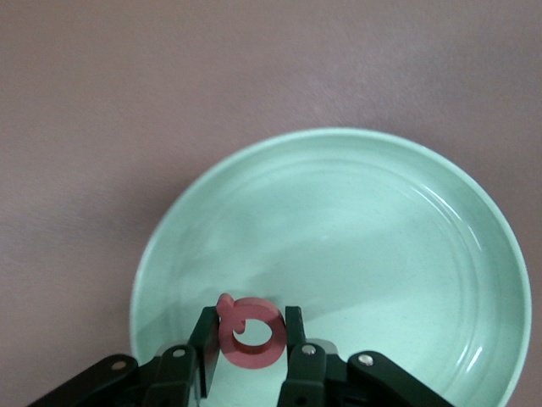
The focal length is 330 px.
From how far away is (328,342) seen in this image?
0.145m

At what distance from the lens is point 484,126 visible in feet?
0.564

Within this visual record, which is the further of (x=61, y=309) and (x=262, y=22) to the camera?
(x=61, y=309)

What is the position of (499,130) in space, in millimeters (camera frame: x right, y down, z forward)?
(120, -40, 172)

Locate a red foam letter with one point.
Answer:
(251, 331)

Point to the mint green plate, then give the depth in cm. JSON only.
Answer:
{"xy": [381, 238], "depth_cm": 17.7}

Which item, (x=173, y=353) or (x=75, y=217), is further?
(x=75, y=217)

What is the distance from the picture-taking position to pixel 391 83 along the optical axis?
0.169m

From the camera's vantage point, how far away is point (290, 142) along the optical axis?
0.492ft

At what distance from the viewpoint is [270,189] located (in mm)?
171

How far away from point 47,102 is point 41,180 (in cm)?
4.1

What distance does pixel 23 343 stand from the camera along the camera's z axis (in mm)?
188

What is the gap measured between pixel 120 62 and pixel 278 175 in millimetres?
100

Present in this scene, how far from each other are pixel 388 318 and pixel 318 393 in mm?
110

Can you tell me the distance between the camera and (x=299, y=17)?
16.4cm

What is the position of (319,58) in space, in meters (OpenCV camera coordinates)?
(0.024, -0.075, 0.167)

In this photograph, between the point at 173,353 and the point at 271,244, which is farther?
the point at 271,244

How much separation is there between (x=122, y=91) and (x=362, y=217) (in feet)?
0.467

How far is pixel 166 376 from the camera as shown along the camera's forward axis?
10.0 cm
